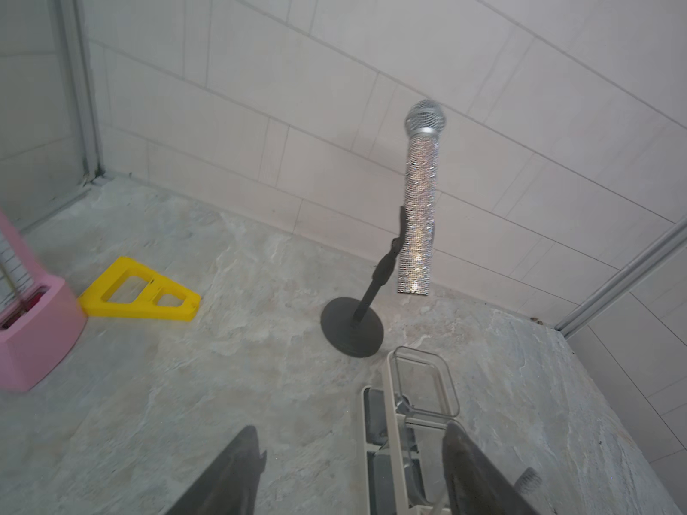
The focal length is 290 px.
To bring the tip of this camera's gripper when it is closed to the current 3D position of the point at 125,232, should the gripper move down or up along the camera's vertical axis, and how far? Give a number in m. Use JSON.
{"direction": "up", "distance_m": 0.091}

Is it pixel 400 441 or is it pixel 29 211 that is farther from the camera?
pixel 29 211

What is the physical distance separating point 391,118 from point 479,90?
15.1cm

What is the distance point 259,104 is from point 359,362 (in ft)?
1.46

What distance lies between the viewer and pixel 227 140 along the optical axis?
1.819 ft

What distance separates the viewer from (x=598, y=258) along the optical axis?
662 millimetres

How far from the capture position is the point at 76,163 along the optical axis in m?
0.50

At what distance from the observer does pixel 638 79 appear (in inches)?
18.48

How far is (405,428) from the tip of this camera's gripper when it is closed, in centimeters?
22.5

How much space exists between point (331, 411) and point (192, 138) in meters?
0.51

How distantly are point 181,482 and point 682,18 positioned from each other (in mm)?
856

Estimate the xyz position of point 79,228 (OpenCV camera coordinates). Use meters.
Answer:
(-0.391, -0.040, 0.441)

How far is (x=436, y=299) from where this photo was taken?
2.050 feet

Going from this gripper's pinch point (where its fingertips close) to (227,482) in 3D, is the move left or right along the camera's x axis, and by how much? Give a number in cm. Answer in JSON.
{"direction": "left", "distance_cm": 3.1}

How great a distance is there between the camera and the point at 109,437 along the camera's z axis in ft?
0.91

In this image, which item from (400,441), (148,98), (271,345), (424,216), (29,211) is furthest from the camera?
(148,98)

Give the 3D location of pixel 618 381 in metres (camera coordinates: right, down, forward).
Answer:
(0.626, 0.263, 0.621)

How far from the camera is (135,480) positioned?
0.849 feet

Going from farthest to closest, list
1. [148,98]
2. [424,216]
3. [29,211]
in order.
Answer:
[148,98]
[29,211]
[424,216]

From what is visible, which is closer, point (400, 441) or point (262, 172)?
point (400, 441)

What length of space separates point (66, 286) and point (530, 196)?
2.446ft

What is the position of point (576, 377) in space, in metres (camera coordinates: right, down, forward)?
(0.507, 0.244, 0.597)

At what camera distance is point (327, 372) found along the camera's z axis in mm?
406

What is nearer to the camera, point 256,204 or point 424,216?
point 424,216

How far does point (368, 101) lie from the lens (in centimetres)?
51.0

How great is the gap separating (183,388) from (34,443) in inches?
4.68

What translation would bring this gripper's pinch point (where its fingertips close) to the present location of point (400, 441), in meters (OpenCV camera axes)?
(0.053, 0.113, 0.177)
